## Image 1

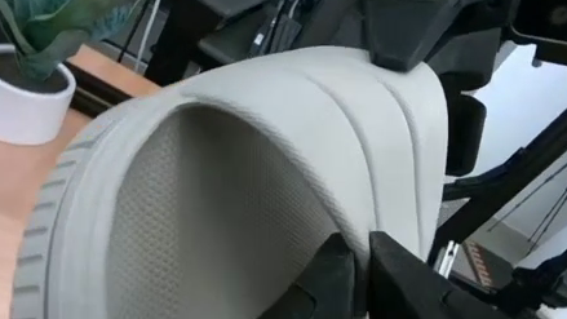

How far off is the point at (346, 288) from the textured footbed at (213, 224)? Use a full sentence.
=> The Euclidean distance from the textured footbed at (213, 224) to the point at (346, 288) measures 6.3 cm.
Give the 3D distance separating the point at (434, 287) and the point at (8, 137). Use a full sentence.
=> The segment joining the point at (434, 287) and the point at (8, 137) has a length of 53.7 cm.
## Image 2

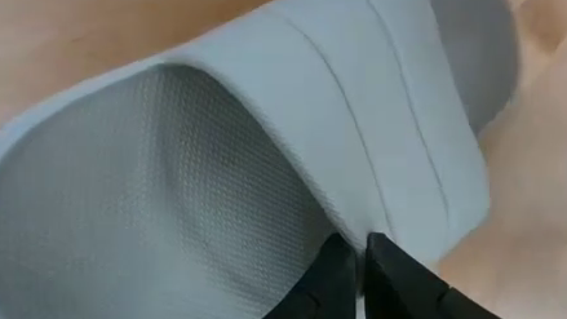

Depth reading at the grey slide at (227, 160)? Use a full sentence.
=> The camera depth at the grey slide at (227, 160) is 13.5 cm.
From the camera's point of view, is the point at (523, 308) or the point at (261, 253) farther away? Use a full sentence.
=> Of the point at (261, 253) and the point at (523, 308), the one sitting further away is the point at (523, 308).
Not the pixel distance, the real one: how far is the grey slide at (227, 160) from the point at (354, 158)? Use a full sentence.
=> In the real scene, the grey slide at (227, 160) and the point at (354, 158) are separated by 4.1 cm, point to point.
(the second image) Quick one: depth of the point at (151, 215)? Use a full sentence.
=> The range from the camera to the point at (151, 215) is 13.2 cm.
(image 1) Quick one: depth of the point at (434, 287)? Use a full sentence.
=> The photo places the point at (434, 287) at a depth of 6.9 cm.
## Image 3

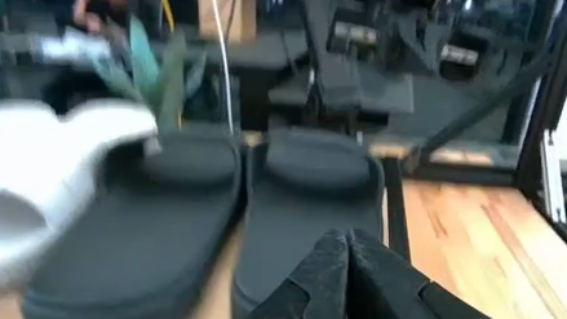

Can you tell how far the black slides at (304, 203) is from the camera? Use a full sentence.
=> The black slides at (304, 203) lie at roughly 28.1 cm from the camera.
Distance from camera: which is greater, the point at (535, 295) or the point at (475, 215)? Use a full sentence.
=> In terms of distance to the camera, between the point at (535, 295) and the point at (475, 215) the larger belongs to the point at (475, 215).
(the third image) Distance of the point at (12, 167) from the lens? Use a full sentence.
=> Seen from the camera, the point at (12, 167) lies at a depth of 24.1 cm.
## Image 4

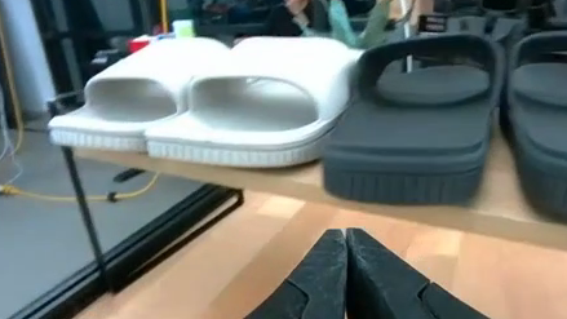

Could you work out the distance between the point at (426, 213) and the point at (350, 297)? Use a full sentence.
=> The Euclidean distance from the point at (426, 213) to the point at (350, 297) measures 11.9 cm.
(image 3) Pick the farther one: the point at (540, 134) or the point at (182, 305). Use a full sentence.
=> Seen from the camera, of the point at (540, 134) and the point at (182, 305) the further one is the point at (540, 134).
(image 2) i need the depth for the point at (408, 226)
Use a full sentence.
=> Measured from the camera, the point at (408, 226) is 13.2 cm away.
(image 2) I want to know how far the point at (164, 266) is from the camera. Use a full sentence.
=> The camera depth at the point at (164, 266) is 13.1 cm.
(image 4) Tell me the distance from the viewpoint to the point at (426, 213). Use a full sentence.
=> Along the camera's viewing axis, the point at (426, 213) is 19.0 cm out.
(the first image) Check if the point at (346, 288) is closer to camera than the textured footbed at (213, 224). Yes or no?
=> Yes
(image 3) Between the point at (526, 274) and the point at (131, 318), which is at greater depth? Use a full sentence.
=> When the point at (526, 274) and the point at (131, 318) are compared by camera distance, the farther is the point at (526, 274).
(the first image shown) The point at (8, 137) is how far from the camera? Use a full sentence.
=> The estimated depth of the point at (8, 137) from the camera is 48.6 cm.
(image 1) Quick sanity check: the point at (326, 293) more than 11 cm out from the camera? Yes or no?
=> No
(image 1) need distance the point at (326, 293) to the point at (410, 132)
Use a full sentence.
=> The Euclidean distance from the point at (326, 293) to the point at (410, 132) measures 7.4 cm.
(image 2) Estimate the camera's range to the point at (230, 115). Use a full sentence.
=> The distance from the camera to the point at (230, 115) is 13.3 cm.
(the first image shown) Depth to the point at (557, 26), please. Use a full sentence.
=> The camera is separated from the point at (557, 26) by 19.0 cm.
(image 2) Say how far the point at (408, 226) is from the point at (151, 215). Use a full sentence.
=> The distance of the point at (408, 226) from the point at (151, 215) is about 8.1 cm.
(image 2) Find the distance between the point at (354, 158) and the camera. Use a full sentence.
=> The distance from the camera to the point at (354, 158) comes out to 12.2 cm.
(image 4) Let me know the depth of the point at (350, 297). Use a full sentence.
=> The point at (350, 297) is at a depth of 8.4 cm.
